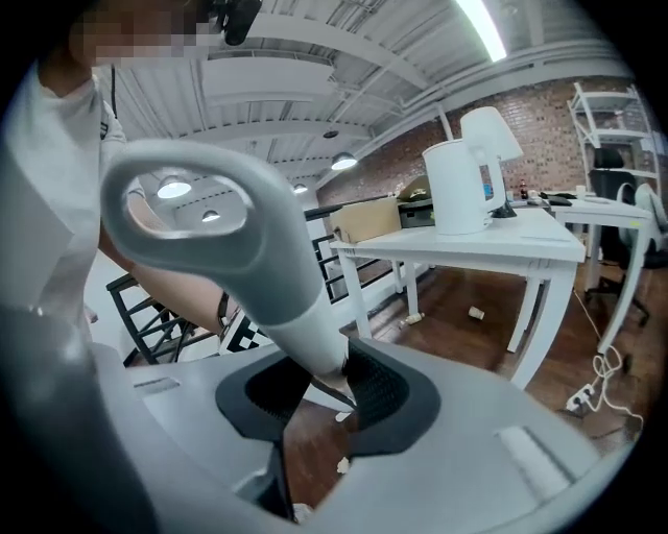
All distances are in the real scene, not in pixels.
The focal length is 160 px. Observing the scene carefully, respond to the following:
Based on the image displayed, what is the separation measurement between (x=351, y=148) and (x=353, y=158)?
2.03m

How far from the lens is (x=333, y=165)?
2.92 m

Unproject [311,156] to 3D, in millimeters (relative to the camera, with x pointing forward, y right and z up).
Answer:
(4537, -625, 3253)

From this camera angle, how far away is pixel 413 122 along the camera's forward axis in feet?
7.93

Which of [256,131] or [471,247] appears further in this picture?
[256,131]

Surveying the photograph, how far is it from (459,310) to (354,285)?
972mm

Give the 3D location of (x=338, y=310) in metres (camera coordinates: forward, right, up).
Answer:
(1.376, 0.066, -0.457)

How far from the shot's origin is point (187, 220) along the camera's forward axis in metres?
4.14

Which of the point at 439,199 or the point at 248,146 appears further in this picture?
the point at 248,146

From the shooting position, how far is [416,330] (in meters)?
1.03

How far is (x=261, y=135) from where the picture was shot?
228.2 cm

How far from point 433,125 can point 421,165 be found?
85.7cm

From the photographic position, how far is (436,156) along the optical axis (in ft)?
1.03

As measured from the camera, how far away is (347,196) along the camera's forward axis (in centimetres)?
526.8

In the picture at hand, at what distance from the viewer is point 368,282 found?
1595mm

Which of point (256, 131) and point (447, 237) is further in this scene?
point (256, 131)

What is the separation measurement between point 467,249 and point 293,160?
213.95 inches

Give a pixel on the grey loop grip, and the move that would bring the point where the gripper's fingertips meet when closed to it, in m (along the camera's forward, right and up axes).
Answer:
(208,225), offset (4.376, -4.100, 1.165)
